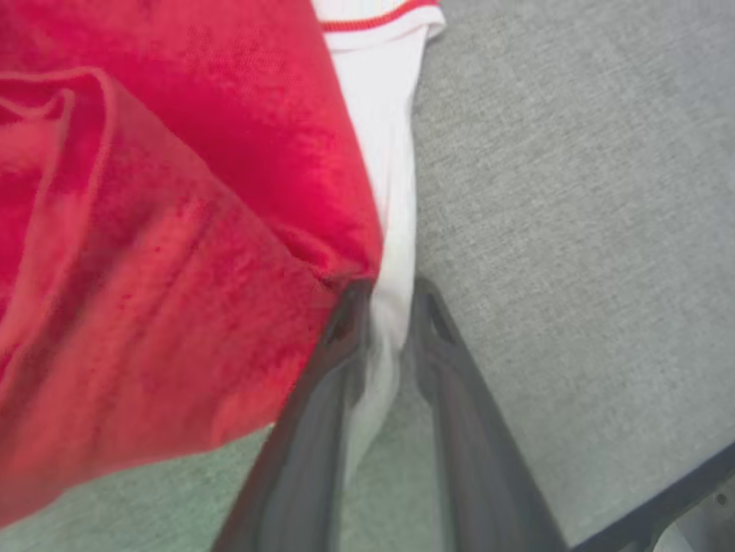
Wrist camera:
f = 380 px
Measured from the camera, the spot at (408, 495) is 10.4 cm away.
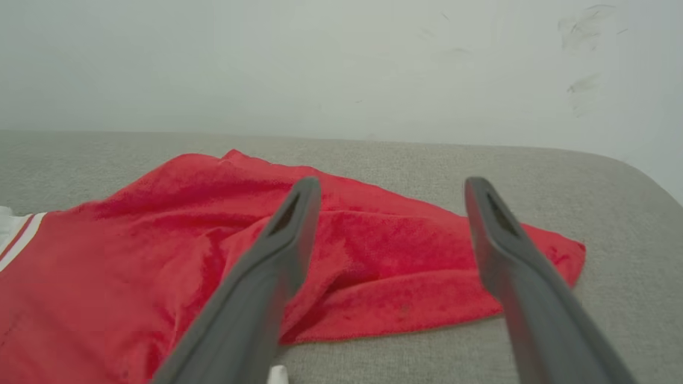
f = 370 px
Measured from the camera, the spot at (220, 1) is 56.3 cm away.
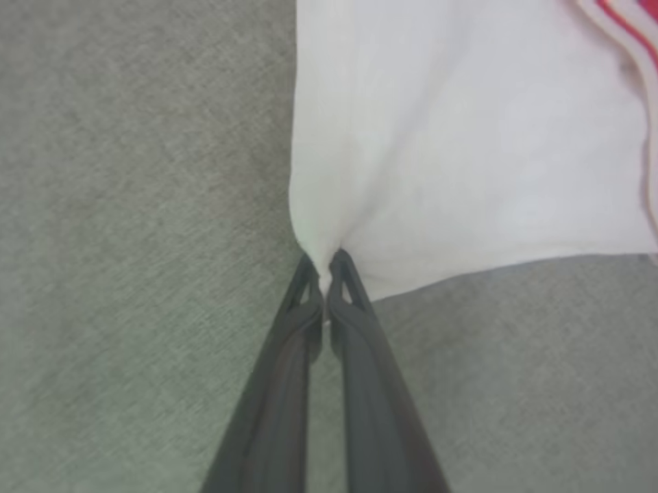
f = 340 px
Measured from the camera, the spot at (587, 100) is 10.2 cm away.
